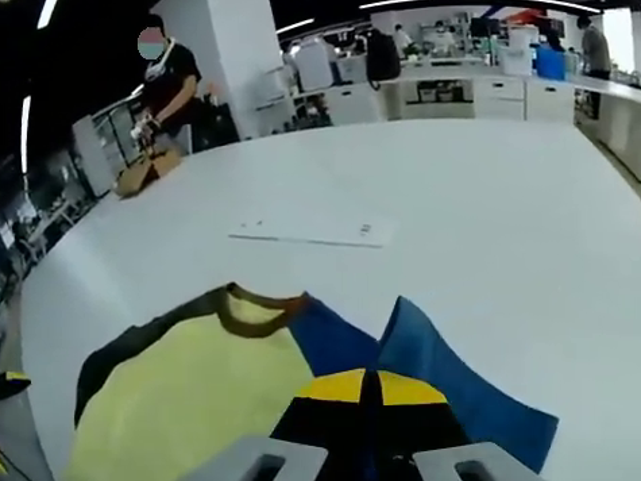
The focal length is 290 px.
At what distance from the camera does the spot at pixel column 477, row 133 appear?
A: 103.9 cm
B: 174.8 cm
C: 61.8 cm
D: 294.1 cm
C
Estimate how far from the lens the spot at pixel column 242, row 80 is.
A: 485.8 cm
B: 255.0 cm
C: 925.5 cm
B
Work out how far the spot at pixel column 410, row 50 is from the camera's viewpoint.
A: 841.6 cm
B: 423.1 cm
B
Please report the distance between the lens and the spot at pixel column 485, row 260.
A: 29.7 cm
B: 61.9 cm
A
